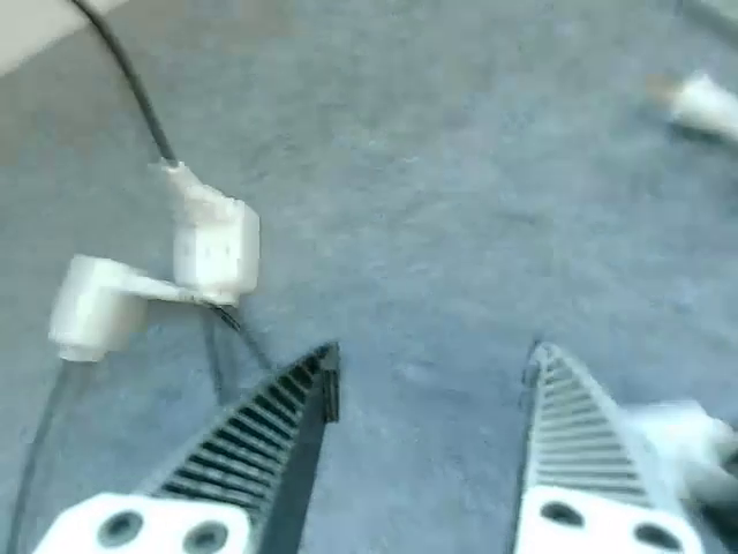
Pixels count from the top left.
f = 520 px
sensor-to-pixel (125, 16) distance - 392 mm
front-most of the white plug block seen at (91, 305), pixel (698, 208) - pixel (698, 208)
pixel (301, 103) z distance from camera - 306 mm
camera-to-pixel (625, 23) distance - 250 mm
pixel (507, 35) depth (from camera) - 270 mm
pixel (358, 392) depth - 247 mm
